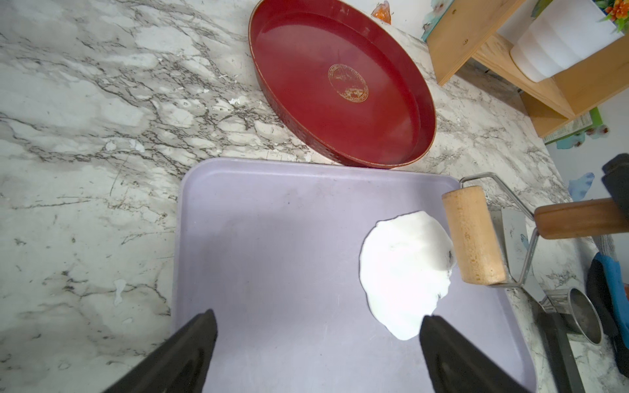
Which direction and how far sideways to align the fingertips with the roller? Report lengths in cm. right: 15.3
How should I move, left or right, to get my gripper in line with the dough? right
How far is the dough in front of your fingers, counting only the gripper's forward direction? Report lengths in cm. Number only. 13.2
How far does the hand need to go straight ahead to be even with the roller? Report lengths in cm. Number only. 11.8
